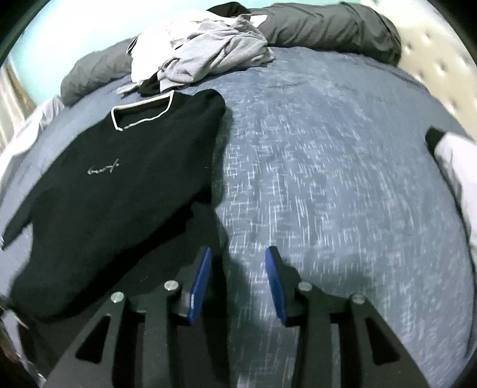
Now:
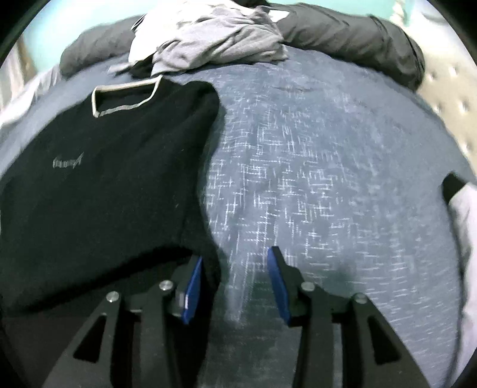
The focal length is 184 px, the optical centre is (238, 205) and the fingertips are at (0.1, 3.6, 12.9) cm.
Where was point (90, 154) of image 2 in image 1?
[121, 161]
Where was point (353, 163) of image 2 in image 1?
[338, 133]
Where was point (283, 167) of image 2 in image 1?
[284, 143]
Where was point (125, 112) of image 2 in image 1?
[147, 124]
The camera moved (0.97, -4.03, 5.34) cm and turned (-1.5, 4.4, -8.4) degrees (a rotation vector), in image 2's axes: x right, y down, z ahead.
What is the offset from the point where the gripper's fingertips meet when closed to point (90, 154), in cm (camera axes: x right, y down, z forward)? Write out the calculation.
Match in image 1: (121, 161)
Lens distortion: too large to triangulate
Estimated depth ≈ 16.3 cm
Right of the camera ≈ -18.0 cm
Down from the camera ≈ -6.2 cm
From the fingertips = (right, down, depth) - fingertips = (-18.0, -6.2, 16.3) - (0.1, 3.6, 12.9) = (-18.1, -9.8, 3.4) cm
Between the fingers? no
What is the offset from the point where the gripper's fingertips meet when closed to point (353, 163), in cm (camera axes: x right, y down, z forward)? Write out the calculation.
Match in image 1: (338, 133)
Lens distortion: too large to triangulate
Estimated depth ≈ 17.7 cm
Right of the camera ≈ 13.2 cm
Down from the camera ≈ -4.8 cm
From the fingertips = (right, down, depth) - fingertips = (13.2, -4.8, 17.7) - (0.1, 3.6, 12.9) = (13.1, -8.4, 4.8) cm
Between the fingers? no
